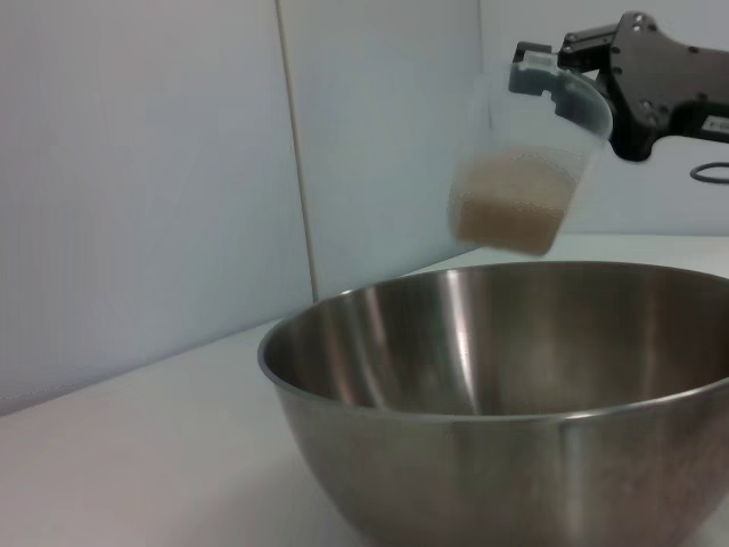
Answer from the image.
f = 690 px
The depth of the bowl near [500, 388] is 0.40 m.
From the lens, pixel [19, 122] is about 0.53 m away.
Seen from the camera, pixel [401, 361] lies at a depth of 0.40 m.
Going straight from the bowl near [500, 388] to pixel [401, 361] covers 0.06 m.
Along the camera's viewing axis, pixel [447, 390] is 0.40 m out.
